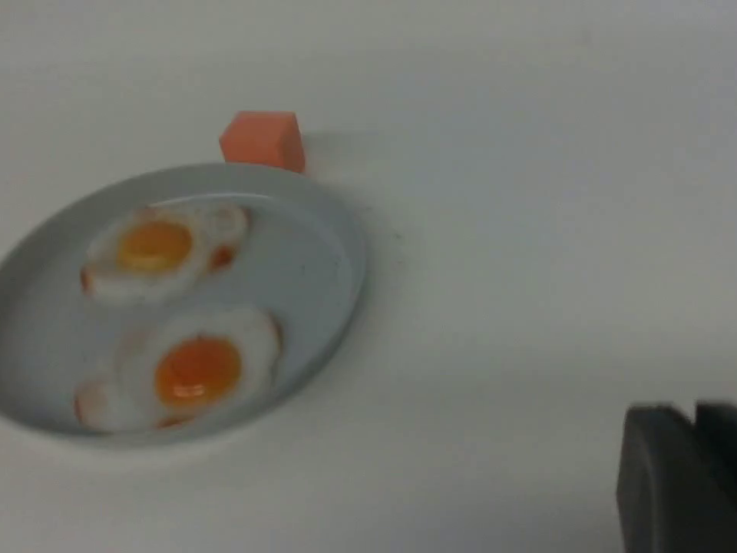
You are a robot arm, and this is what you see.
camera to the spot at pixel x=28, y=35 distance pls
0.560 meters

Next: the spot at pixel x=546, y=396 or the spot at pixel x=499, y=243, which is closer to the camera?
The spot at pixel x=546, y=396

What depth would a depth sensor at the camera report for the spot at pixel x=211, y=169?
0.396 meters

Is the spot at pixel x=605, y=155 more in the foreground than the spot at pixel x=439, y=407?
No

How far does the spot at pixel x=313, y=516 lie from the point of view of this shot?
0.248 meters

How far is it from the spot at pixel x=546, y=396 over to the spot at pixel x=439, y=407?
0.043 meters

